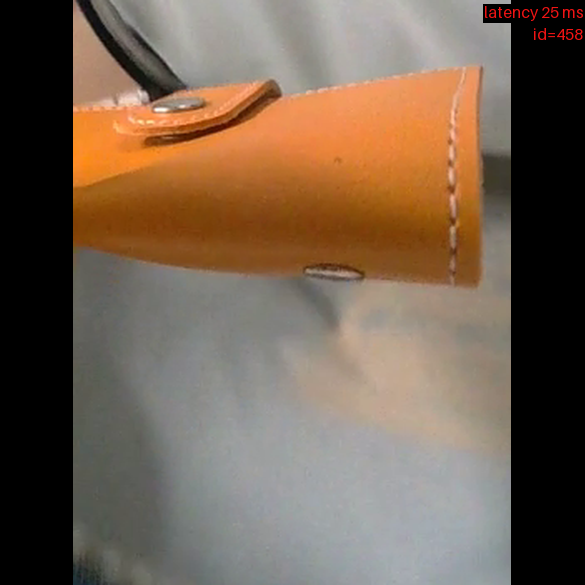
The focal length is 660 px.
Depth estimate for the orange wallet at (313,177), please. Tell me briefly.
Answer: About 7 centimetres from the camera.
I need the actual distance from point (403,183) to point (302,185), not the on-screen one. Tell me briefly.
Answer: Around 1 centimetre, point to point.
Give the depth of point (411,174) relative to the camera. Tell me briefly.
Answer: 7 centimetres or so.
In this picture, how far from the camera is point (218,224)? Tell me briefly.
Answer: Close to 7 centimetres.
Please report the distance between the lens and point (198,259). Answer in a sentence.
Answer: The camera is 8 centimetres from point (198,259).
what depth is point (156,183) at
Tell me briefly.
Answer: Approximately 7 centimetres.
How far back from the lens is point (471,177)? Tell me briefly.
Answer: Depth: 7 centimetres.
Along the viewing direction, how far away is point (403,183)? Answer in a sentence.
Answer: I'd say 7 centimetres.
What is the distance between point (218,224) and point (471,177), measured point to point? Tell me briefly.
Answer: Just about 3 centimetres.
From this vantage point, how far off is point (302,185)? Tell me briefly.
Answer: Somewhere near 7 centimetres.
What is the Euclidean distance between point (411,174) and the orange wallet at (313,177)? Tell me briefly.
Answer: approx 1 centimetre
